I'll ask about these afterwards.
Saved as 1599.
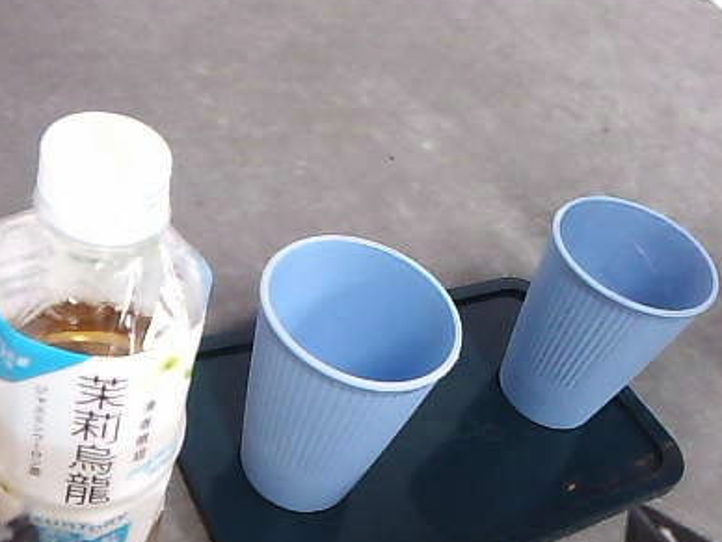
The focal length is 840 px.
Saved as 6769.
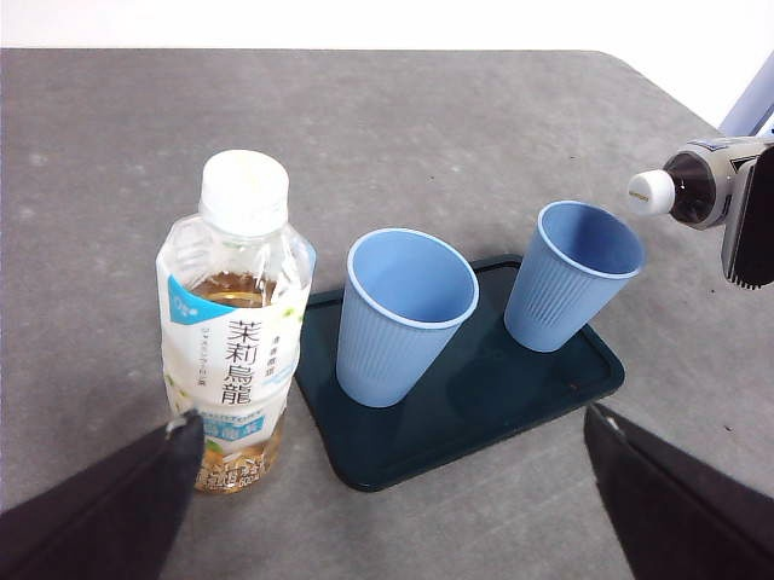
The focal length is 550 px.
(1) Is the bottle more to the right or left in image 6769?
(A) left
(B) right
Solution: A
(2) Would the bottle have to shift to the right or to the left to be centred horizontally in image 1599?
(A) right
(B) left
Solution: A
